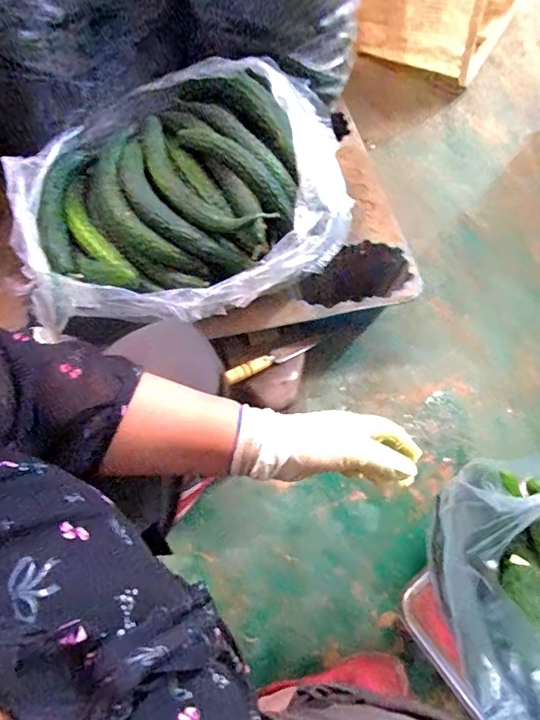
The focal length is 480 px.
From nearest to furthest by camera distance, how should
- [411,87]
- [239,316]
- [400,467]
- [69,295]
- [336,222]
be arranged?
[400,467]
[69,295]
[336,222]
[239,316]
[411,87]

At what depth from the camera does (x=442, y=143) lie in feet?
4.064

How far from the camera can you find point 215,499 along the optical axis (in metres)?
0.816

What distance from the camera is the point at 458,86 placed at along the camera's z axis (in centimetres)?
135.2

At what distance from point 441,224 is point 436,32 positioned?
0.585 m

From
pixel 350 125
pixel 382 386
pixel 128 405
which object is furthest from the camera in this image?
pixel 350 125

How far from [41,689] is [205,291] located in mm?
574

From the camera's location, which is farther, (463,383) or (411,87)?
(411,87)

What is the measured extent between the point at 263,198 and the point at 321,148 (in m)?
0.170

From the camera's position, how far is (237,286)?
680mm

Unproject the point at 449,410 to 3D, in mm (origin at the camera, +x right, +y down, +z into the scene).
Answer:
(342, 96, 911)

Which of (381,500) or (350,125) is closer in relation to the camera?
(381,500)

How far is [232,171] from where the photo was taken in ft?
2.250

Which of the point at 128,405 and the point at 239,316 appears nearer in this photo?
the point at 128,405

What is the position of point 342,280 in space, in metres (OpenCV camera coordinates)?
(0.144, -0.158, 0.955)

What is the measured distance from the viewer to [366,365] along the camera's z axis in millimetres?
964

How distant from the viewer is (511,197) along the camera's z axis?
1.189m

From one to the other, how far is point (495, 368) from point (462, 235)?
0.343m

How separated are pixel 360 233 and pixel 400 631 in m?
0.685

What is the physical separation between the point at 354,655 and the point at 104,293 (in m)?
0.646

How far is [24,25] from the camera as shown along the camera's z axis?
2.596ft

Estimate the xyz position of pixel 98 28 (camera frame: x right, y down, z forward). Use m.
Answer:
(-0.307, -0.594, 0.861)

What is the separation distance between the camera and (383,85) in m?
1.411
